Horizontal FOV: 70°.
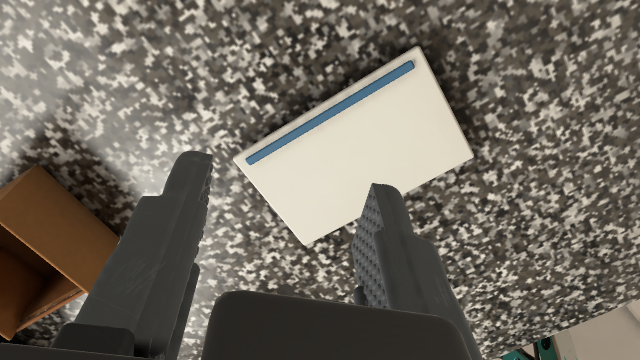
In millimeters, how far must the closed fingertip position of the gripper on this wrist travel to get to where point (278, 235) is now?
208

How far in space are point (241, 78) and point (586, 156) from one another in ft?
0.838

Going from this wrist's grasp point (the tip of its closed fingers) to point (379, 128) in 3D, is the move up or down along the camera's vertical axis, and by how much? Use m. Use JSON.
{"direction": "up", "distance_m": 0.041}

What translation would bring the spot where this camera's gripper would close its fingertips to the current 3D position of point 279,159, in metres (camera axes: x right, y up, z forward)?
(-0.016, 0.022, 0.150)

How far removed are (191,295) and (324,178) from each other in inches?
7.81

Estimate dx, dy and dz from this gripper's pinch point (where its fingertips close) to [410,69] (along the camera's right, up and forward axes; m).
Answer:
(0.066, 0.075, 0.120)

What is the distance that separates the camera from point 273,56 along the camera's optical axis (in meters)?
0.289

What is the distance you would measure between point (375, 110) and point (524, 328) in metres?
0.278

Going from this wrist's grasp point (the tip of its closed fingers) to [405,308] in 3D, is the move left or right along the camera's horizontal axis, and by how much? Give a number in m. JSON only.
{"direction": "right", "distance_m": 0.031}

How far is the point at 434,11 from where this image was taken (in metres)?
0.280

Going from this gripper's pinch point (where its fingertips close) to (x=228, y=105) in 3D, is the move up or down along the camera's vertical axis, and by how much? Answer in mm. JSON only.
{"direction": "up", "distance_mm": 57}

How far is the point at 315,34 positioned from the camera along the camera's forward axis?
284 millimetres

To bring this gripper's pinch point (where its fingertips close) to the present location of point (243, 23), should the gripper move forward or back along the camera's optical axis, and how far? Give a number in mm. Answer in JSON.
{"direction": "forward", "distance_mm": 121}

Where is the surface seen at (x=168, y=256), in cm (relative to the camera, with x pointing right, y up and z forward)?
(-3.4, -1.7, 10.2)

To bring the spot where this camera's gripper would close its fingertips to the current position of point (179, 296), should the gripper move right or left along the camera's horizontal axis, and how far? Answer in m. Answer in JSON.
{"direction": "left", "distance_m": 0.018}

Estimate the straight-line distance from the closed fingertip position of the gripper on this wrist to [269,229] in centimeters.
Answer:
20.4

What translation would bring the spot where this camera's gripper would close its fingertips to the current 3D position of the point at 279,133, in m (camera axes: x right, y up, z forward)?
(-0.015, 0.038, 0.140)

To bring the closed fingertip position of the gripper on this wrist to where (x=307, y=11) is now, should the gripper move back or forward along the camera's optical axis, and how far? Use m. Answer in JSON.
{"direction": "forward", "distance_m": 0.119}

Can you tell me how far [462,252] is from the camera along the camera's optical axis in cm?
37.9

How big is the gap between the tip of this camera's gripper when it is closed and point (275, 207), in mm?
171
